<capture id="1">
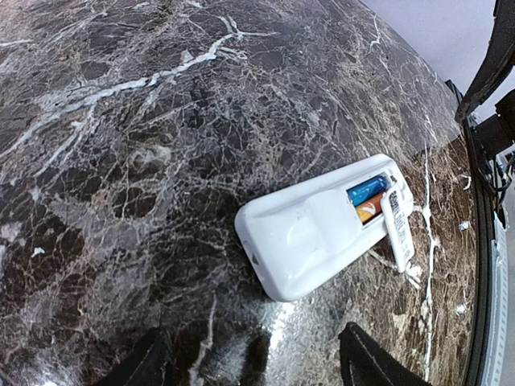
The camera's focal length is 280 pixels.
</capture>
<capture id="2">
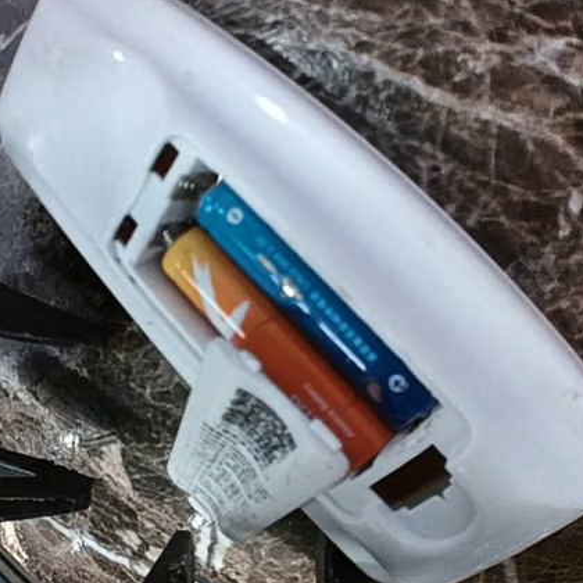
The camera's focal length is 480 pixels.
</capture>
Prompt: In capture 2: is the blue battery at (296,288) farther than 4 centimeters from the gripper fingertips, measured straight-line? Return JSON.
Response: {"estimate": true}

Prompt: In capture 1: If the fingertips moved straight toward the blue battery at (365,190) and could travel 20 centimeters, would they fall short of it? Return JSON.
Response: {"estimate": false}

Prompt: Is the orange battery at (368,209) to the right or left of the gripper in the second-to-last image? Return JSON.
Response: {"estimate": "right"}

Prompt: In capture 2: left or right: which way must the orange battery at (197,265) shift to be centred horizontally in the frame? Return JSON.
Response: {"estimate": "right"}

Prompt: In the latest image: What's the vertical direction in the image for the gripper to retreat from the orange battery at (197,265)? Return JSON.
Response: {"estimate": "down"}

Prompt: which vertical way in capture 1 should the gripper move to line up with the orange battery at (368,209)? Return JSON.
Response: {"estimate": "up"}

